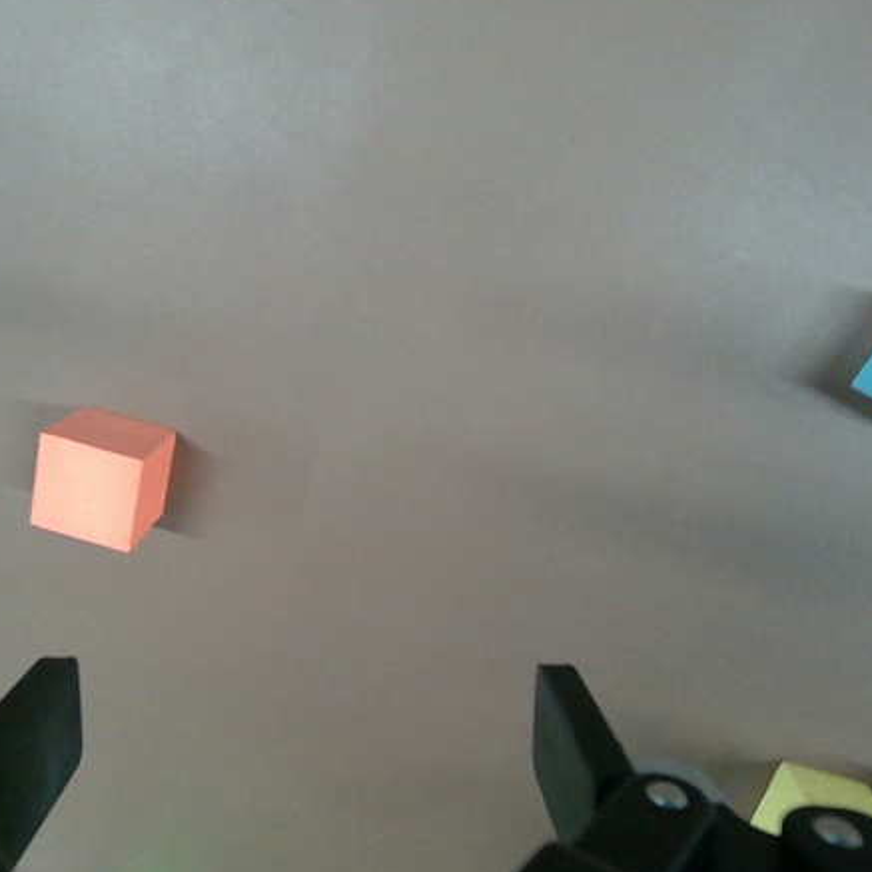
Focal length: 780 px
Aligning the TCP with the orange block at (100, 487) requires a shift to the left.
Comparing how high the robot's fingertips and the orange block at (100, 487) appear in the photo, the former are lower.
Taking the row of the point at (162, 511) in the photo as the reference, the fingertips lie below it.
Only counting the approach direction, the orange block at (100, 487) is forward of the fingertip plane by 28.1 cm.
